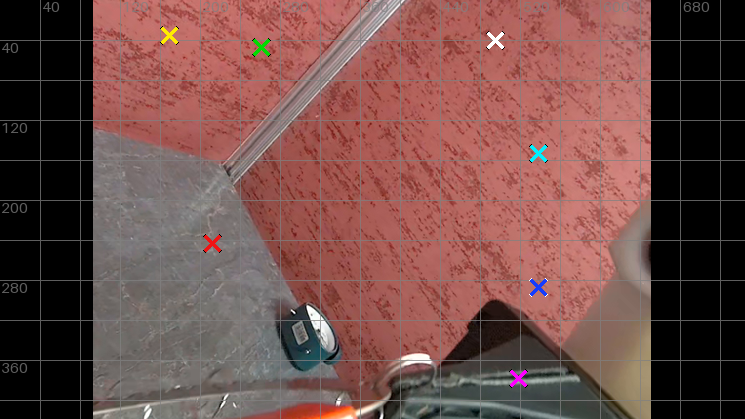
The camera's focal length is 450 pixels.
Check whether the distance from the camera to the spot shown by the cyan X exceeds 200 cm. no
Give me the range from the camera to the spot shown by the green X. about 76.4 cm
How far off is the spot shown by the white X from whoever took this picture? about 81.7 cm
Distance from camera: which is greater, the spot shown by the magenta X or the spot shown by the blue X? the spot shown by the blue X
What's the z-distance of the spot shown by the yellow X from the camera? about 61.5 cm
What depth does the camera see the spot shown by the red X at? about 69.3 cm
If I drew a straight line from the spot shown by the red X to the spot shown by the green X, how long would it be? about 32.2 cm
